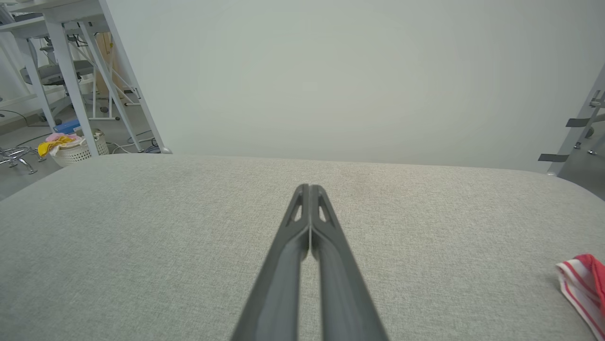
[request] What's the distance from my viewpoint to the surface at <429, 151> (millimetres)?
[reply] ~606 mm
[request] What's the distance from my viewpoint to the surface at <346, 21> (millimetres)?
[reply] ~494 mm
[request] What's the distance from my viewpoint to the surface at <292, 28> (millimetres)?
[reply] ~527 mm
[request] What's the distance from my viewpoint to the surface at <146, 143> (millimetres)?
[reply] ~1557 mm
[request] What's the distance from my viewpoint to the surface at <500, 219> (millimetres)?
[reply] ~284 mm
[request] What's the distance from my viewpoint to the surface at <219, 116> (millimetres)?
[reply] ~710 mm
